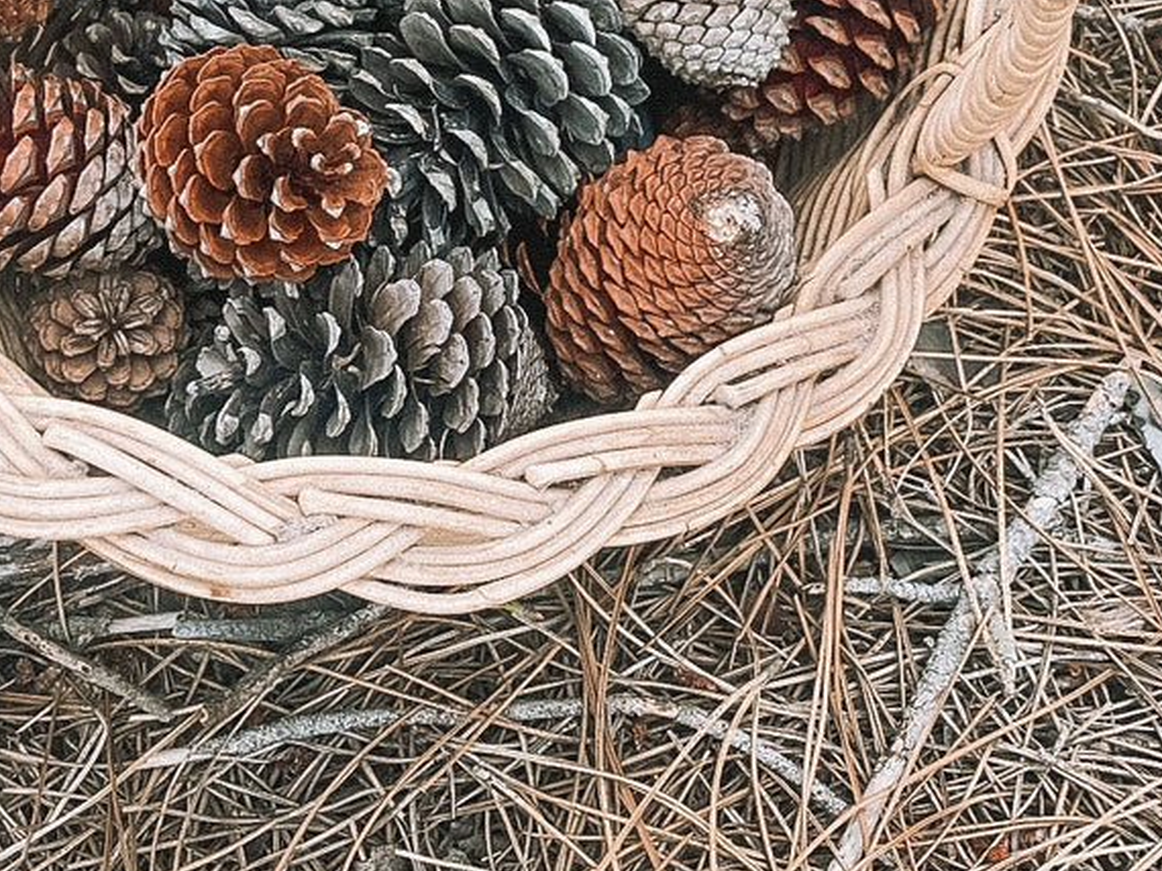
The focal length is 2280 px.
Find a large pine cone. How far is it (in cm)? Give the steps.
Pixel: (372, 364)
Edge pixels: (172, 390), (537, 341)
Size in the image = √((537 - 172)² + (390 - 341)²) = 368 px
Real size ≈ 9.6 cm
Depth = focal length × real size / size in the image = 2280 × 9.6 / 368 = 59.5 cm
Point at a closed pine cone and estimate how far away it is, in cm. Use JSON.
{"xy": [15, 166], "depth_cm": 60.2}
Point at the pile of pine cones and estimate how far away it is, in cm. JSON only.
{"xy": [410, 5], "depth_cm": 62.4}
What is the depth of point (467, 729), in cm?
64.6
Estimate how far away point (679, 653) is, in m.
0.655
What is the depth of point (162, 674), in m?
0.657
